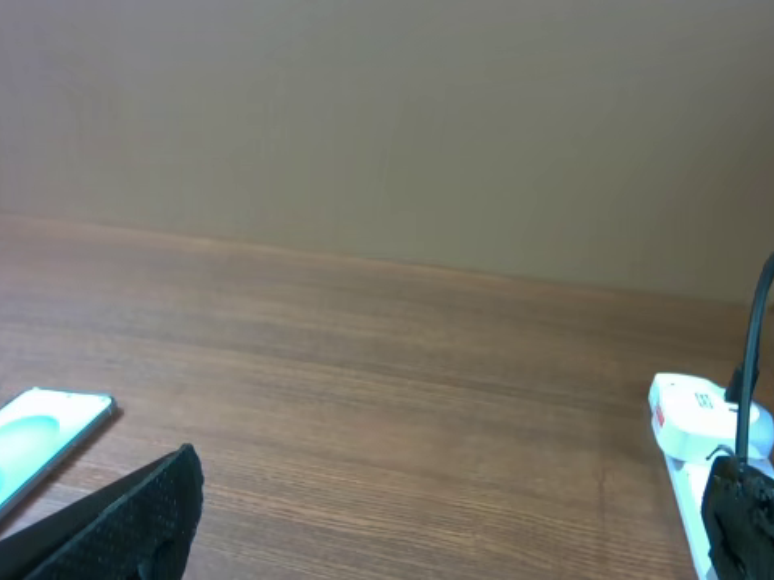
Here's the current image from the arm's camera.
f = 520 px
- the phone sideways correction: 27 centimeters to the left
- forward fingertip travel left to the phone: 17 centimeters
